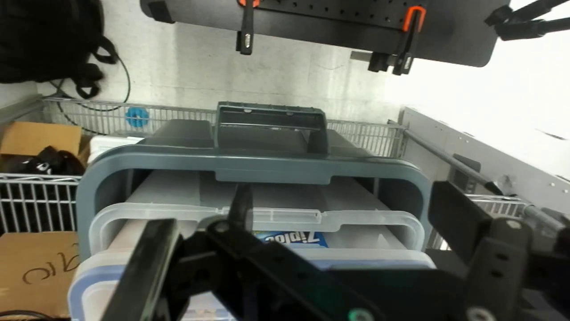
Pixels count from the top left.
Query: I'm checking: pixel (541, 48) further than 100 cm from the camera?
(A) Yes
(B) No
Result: (A)
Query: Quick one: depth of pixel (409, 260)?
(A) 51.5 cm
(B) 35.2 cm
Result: (B)
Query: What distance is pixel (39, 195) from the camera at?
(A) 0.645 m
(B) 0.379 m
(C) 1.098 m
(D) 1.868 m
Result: (A)
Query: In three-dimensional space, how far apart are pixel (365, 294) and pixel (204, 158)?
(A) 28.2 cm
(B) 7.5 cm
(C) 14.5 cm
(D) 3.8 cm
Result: (A)
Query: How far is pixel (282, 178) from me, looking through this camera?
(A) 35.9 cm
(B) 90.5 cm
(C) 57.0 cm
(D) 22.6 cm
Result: (A)
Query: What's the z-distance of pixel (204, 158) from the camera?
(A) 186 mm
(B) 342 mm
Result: (B)
